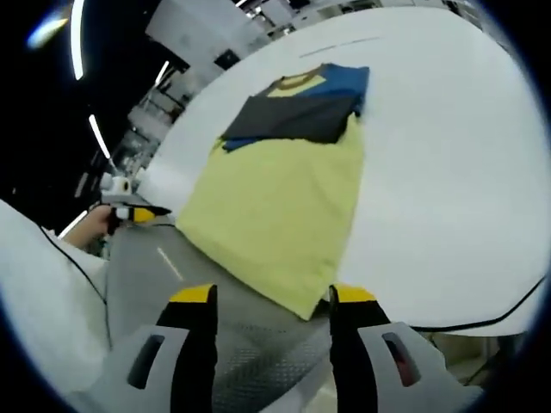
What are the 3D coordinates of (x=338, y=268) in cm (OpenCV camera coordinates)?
(5.8, 5.4, 14.7)

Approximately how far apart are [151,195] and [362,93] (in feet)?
3.107

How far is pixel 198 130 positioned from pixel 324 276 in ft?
2.415

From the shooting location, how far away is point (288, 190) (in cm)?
22.0

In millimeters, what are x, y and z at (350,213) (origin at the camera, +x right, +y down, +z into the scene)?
(73, 6, 160)

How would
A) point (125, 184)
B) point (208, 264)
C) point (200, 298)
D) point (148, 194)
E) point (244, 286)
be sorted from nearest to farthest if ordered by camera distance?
point (200, 298) → point (244, 286) → point (208, 264) → point (125, 184) → point (148, 194)

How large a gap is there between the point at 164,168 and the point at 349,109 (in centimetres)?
92.2

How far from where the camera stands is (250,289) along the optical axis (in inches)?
7.83

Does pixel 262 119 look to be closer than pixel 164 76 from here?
Yes

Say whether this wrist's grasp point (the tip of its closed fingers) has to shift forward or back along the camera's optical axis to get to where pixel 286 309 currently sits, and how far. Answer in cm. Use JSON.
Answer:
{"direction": "forward", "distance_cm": 3.3}

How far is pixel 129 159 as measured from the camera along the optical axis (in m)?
4.649

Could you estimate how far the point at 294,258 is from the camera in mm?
178

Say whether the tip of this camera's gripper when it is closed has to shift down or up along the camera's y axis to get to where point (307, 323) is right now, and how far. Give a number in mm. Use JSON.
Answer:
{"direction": "down", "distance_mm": 50}

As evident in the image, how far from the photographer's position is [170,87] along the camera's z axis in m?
4.251

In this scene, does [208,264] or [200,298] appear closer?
[200,298]

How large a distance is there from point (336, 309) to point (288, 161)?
200 mm

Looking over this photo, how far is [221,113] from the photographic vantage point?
56.8 centimetres

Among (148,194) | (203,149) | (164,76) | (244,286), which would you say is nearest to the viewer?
(244,286)

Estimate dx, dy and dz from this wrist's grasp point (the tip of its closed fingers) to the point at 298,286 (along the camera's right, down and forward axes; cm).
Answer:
(1.3, 2.1, 3.4)

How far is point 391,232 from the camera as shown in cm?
13.0

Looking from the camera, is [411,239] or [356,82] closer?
[411,239]

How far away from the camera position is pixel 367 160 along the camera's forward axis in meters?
0.171

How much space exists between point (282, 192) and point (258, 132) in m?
0.156

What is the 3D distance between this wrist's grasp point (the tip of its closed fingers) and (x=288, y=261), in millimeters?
53

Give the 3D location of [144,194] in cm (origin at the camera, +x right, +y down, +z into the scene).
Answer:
(-82.9, -8.0, 97.1)

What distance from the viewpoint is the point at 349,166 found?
0.588 ft

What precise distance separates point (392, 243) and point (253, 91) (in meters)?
0.544
